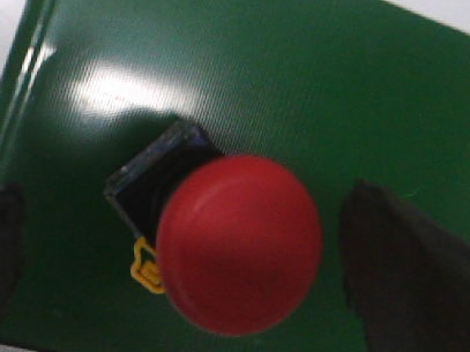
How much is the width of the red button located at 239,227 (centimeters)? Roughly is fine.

4 cm.

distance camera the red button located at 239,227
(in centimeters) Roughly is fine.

13 cm.

